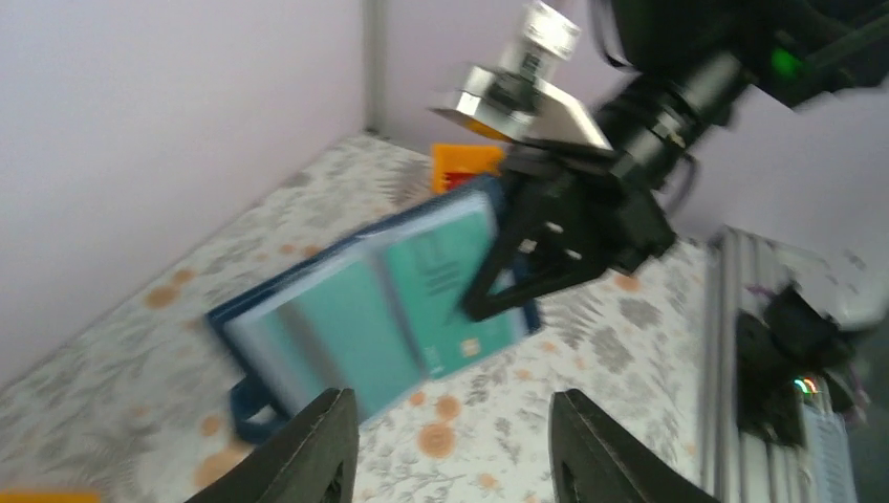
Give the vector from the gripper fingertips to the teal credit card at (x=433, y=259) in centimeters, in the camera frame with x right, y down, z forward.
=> (-0.8, -3.0, 13.8)
